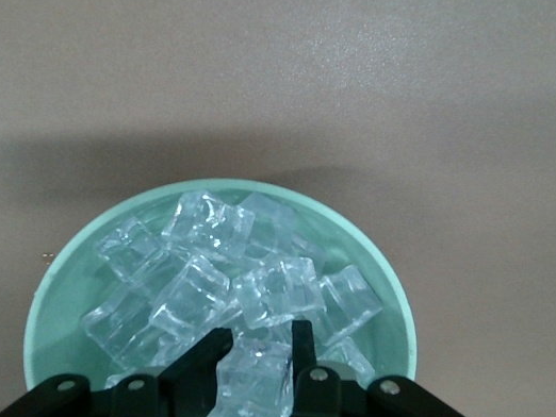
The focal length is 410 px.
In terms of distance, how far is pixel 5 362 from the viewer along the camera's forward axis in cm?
19.8

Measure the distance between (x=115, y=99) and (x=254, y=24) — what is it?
0.07m

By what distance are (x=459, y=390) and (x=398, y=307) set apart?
10.5 cm

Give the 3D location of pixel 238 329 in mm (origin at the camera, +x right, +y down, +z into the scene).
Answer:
(-16, 48, 166)

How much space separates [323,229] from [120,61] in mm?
107

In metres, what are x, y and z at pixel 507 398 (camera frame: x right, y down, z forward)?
(0.118, 0.098, 0.212)

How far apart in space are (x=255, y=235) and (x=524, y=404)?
173 mm

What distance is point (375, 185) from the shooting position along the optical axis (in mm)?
184

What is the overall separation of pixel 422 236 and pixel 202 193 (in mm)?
104

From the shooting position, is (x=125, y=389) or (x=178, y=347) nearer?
(x=125, y=389)

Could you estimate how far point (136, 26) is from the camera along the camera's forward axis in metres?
0.17

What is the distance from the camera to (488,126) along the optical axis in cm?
17.9

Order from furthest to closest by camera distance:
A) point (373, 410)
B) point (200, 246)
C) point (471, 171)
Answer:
point (471, 171) → point (200, 246) → point (373, 410)

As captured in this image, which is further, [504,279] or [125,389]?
[504,279]

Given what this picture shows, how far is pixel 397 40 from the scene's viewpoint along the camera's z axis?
0.556 feet

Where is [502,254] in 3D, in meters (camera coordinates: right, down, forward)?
(0.106, 0.022, 0.193)

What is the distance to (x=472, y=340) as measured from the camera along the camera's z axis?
203mm

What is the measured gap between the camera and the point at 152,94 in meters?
0.17

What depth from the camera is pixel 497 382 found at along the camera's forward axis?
0.687 feet

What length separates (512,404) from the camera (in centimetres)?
21.3

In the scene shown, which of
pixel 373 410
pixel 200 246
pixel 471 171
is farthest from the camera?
pixel 471 171

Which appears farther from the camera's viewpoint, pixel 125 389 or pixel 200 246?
pixel 200 246

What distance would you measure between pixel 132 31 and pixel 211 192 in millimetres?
78
